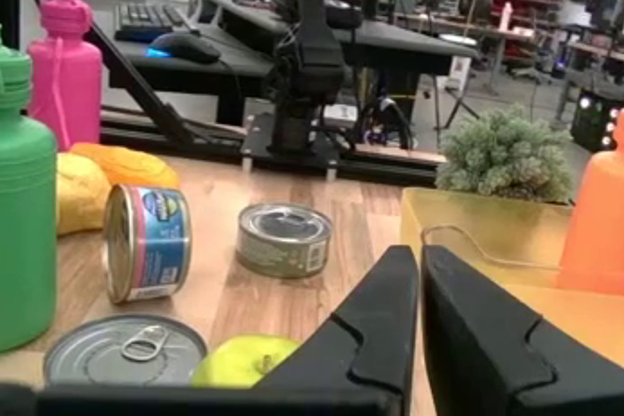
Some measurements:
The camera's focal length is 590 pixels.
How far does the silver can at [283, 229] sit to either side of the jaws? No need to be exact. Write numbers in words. left: eight centimetres
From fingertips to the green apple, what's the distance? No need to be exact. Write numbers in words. twenty-one centimetres
